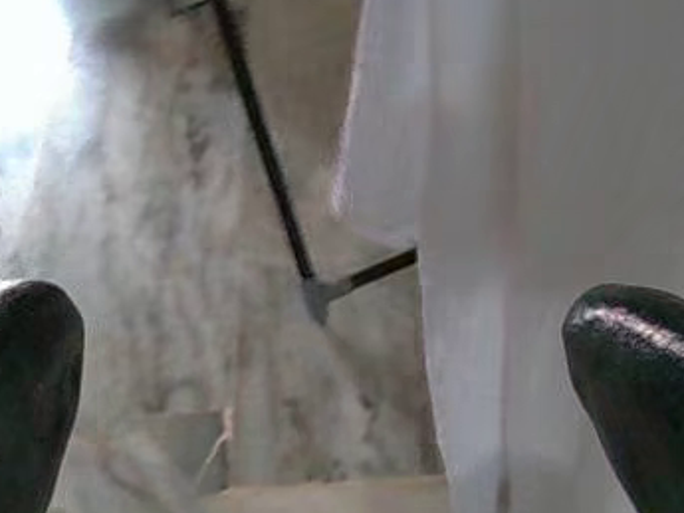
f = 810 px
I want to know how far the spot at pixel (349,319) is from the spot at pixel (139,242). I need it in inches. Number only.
12.3
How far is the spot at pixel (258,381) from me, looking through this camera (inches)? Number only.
36.5
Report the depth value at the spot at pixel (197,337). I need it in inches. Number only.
38.1
